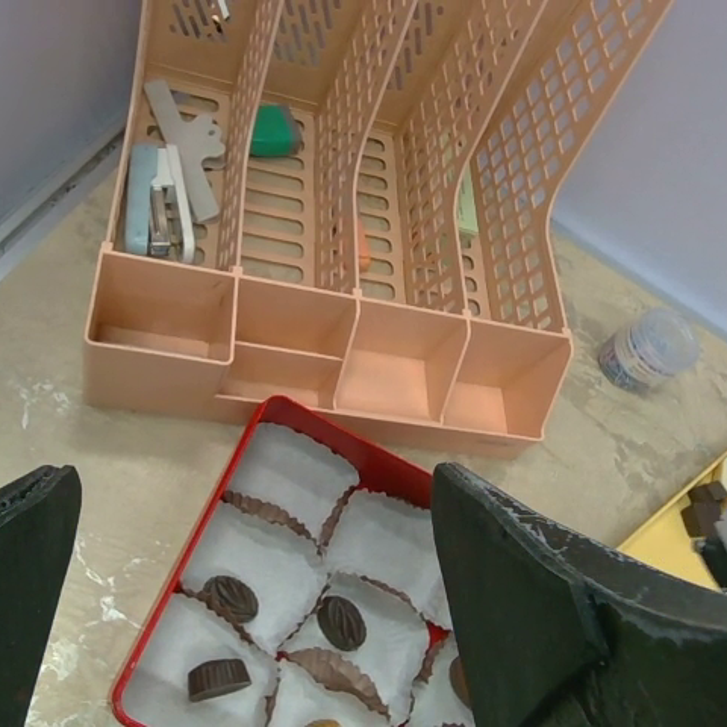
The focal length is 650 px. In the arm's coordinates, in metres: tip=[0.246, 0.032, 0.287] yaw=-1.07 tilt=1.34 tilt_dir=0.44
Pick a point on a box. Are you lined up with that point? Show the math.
Box: at (199, 529)
Where the gripper would land if lowered straight down: (151, 617)
Offset right in the image ≈ 0.022 m
Offset up in the image ≈ 0.048 m
Image right, in the arm's axes = (cos(yaw), sin(yaw)) = (cos(-1.07), sin(-1.07)) = (0.480, -0.877)
Image up, in the arm's axes = (-sin(yaw), cos(yaw)) = (0.877, 0.480)
Move = offset right · image right + offset up · image up = 0.022 · (0.480, -0.877) + 0.048 · (0.877, 0.480) = (0.053, 0.004) m
New position = tip + move = (0.246, 0.032) + (0.053, 0.004) = (0.299, 0.036) m
Distance to move = √(0.053² + 0.004²) = 0.053 m
Lined up (within 0.02 m)? 0.053 ≥ 0.02, so no
